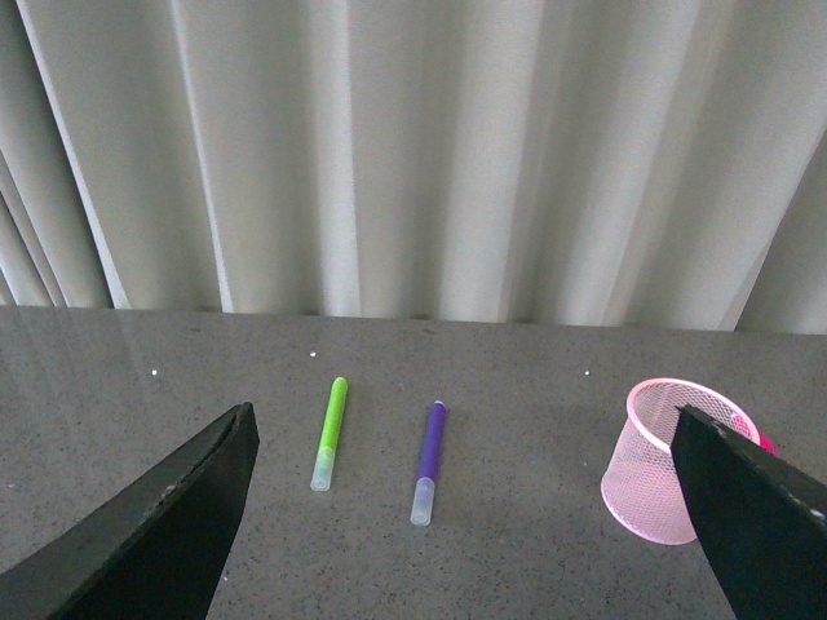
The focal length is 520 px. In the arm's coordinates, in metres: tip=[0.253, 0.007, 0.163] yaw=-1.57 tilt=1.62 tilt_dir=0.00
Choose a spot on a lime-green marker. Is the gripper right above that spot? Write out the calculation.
Lime-green marker: pixel (328, 433)
Spot straight below the gripper: below the picture
Error right in the picture ≈ -0.076 m
Error up in the picture ≈ 0.288 m
Picture right, in the arm's axes = (cos(yaw), sin(yaw)) = (cos(-1.57), sin(-1.57)) = (0.001, -1.000)
Picture up, in the arm's axes = (-sin(yaw), cos(yaw)) = (1.000, 0.001)
Move = error right × picture right + error up × picture up = -0.076 × (0.001, -1.000) + 0.288 × (1.000, 0.001) = (0.288, 0.076) m
Goal = tip + move = (0.253, 0.007) + (0.288, 0.076) = (0.541, 0.083) m
Distance to move = √(0.288² + 0.076²) = 0.298 m
Lined up (within 0.02 m)? 0.298 ≥ 0.02, so no
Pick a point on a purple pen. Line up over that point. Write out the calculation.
Purple pen: pixel (428, 461)
Spot straight below the gripper: below the picture
Error right in the picture ≈ 0.014 m
Error up in the picture ≈ 0.262 m
Picture right, in the arm's axes = (cos(yaw), sin(yaw)) = (cos(-1.57), sin(-1.57)) = (0.001, -1.000)
Picture up, in the arm's axes = (-sin(yaw), cos(yaw)) = (1.000, 0.001)
Move = error right × picture right + error up × picture up = 0.014 × (0.001, -1.000) + 0.262 × (1.000, 0.001) = (0.262, -0.014) m
Goal = tip + move = (0.253, 0.007) + (0.262, -0.014) = (0.515, -0.007) m
Distance to move = √(0.262² + (-0.014)²) = 0.262 m
Already lined up (within 0.02 m)? 0.262 ≥ 0.02, so no
